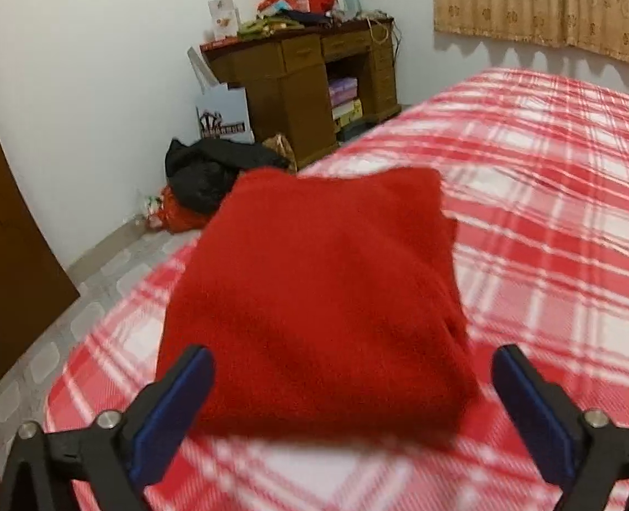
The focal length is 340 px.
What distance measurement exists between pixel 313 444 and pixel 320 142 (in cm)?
167.5

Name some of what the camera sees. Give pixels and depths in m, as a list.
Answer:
- folded red knit garment [316,299]: 0.180 m
- brown desk [316,84]: 1.532 m

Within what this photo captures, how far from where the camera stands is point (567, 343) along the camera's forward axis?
17.5 cm

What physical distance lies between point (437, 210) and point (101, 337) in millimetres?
304

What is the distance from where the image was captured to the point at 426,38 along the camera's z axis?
1.809 metres

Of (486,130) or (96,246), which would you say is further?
(96,246)

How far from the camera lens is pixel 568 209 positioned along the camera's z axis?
0.281 m

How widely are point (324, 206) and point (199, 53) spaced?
175.0 centimetres

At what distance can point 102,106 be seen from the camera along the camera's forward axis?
1.256 m

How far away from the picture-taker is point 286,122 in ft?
4.973

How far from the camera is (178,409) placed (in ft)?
0.275

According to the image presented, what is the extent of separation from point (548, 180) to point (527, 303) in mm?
210

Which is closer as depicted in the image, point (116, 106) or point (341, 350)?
point (341, 350)

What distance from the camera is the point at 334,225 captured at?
0.229 m

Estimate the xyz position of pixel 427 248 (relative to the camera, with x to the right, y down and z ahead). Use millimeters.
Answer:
(71, -5, 205)

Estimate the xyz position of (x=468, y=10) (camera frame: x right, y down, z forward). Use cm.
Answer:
(88.3, -148.5, 147.8)

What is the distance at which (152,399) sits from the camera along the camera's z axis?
0.254 ft

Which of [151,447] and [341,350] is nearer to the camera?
[151,447]
